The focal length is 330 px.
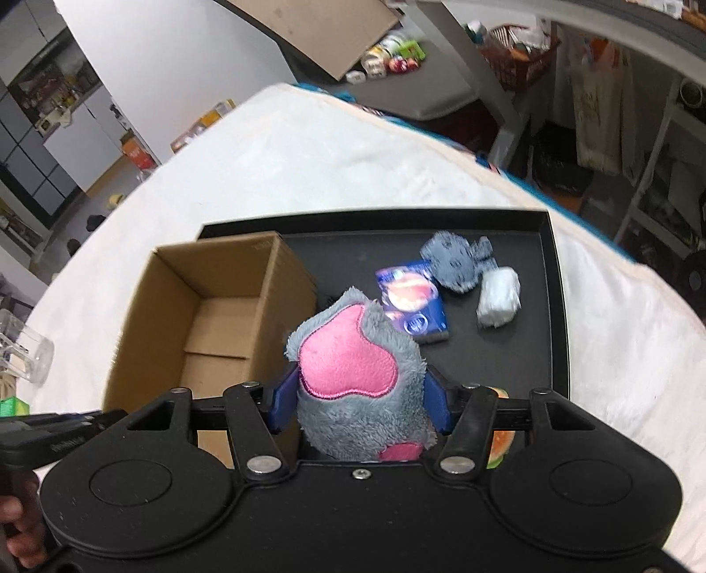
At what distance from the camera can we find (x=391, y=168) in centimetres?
39.7

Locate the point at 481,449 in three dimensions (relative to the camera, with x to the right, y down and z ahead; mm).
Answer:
(26, 34, 61)

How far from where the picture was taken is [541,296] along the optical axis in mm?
270

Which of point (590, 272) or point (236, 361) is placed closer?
point (590, 272)

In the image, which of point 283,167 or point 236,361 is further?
point 283,167

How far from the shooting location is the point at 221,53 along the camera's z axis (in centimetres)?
118.5

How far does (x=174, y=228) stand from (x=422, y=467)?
0.559 metres

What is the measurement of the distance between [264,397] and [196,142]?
771 mm

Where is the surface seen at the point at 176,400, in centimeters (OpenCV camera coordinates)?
(-5.3, 3.1, 7.9)

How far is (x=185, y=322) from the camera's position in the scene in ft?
1.074

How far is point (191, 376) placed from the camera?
0.313 metres

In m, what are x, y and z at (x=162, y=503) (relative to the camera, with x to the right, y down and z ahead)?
(-0.034, 0.036, 0.039)

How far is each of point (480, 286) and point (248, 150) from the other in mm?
481

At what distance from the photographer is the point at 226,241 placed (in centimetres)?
27.1

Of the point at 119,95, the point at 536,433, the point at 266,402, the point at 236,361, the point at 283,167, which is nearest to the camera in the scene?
the point at 536,433

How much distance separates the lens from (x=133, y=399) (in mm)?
247

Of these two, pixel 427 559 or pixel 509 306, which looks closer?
pixel 427 559

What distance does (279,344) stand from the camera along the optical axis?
237 millimetres

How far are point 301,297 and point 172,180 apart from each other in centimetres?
53.7

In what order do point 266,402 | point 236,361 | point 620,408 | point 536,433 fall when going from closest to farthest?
point 536,433
point 266,402
point 620,408
point 236,361

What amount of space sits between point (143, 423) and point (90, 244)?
0.818 metres

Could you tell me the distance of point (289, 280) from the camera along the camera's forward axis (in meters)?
0.252

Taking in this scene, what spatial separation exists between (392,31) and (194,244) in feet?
2.656
